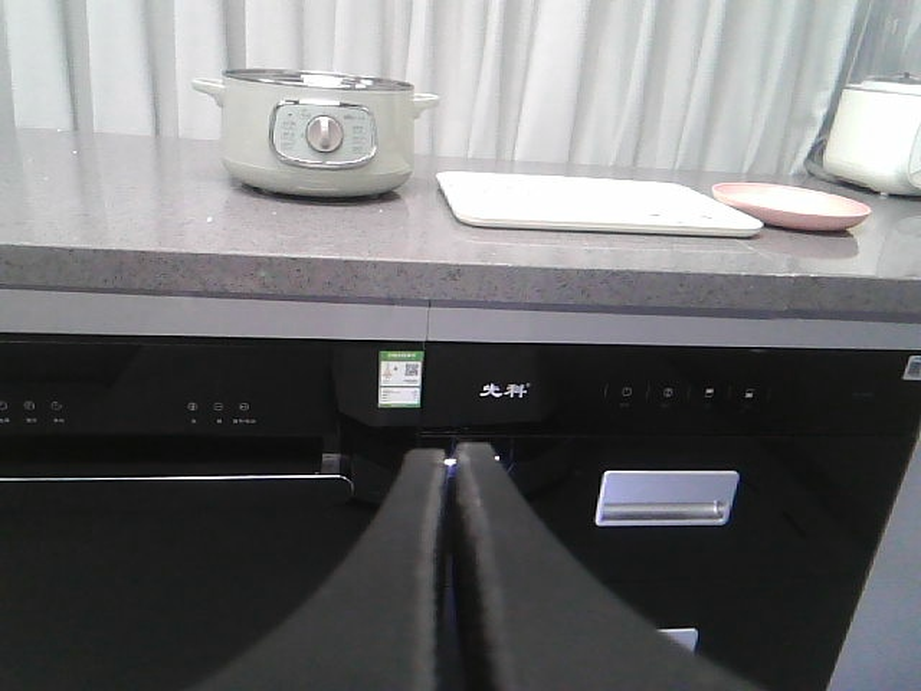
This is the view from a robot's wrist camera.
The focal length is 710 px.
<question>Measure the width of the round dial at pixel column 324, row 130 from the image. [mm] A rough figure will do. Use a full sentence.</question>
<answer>The width across the round dial at pixel column 324, row 130 works out to 41 millimeters.</answer>
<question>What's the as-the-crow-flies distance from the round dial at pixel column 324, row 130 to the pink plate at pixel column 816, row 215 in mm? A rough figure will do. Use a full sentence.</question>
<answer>The pink plate at pixel column 816, row 215 lies at a distance from the round dial at pixel column 324, row 130 of about 598 millimeters.</answer>
